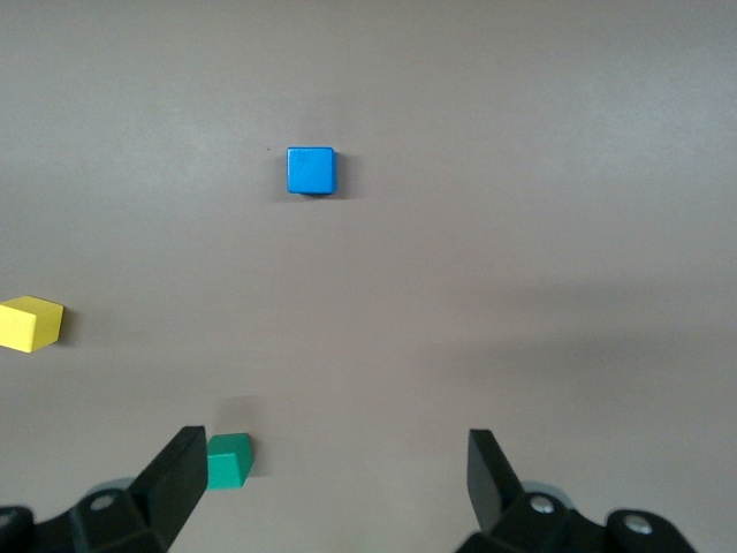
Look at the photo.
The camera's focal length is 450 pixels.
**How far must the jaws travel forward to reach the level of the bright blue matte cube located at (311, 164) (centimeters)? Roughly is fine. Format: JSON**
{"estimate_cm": 34}

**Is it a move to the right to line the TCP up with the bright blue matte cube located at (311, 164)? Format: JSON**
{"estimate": false}

